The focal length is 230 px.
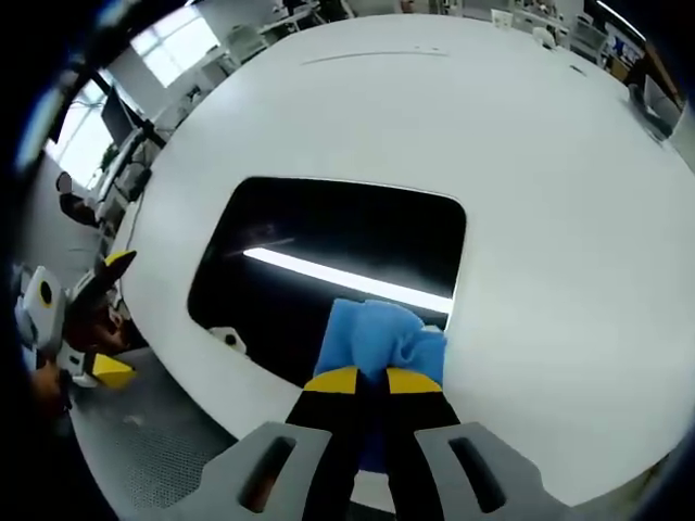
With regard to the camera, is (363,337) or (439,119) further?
(439,119)

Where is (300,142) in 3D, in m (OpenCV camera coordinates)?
(-0.067, -0.136, 0.224)

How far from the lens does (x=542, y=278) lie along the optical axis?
0.417 feet

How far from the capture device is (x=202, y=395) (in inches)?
6.06

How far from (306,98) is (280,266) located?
26.4 cm

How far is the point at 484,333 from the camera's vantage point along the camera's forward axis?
5.00 inches

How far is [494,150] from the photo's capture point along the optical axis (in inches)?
6.64

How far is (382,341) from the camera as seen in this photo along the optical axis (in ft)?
0.35

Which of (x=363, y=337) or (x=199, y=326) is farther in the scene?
(x=199, y=326)

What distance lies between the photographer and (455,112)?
0.19 m

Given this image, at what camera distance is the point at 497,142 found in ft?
0.56

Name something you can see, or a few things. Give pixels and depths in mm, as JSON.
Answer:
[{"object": "blue cloth", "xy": [376, 337], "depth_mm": 108}]

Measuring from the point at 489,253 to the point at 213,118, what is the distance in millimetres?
561

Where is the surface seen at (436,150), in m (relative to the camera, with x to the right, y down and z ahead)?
(0.068, -0.103, 0.181)

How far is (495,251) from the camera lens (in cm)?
14.2

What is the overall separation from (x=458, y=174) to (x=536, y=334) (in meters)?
0.14

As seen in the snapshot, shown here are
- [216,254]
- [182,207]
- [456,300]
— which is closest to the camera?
[456,300]

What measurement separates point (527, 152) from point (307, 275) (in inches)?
9.21
